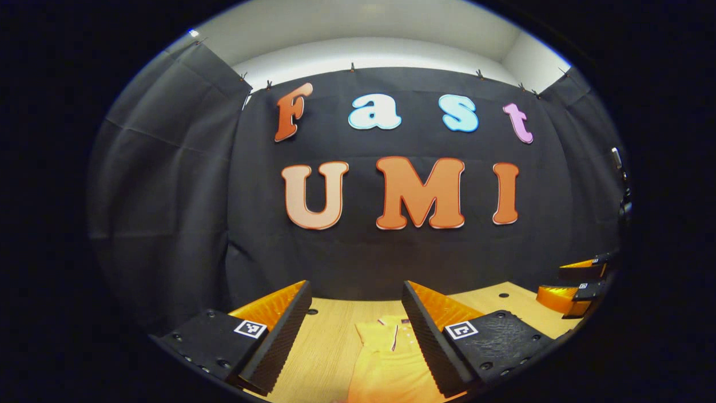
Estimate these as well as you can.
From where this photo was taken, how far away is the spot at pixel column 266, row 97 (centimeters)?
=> The spot at pixel column 266, row 97 sits about 83.8 cm away.
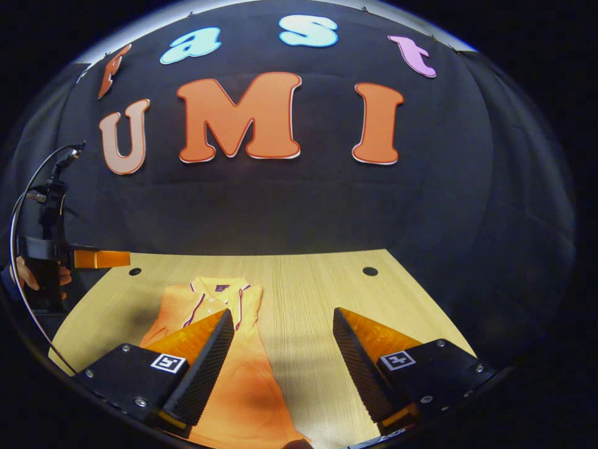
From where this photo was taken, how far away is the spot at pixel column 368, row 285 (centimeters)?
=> The spot at pixel column 368, row 285 sits about 54.6 cm away.
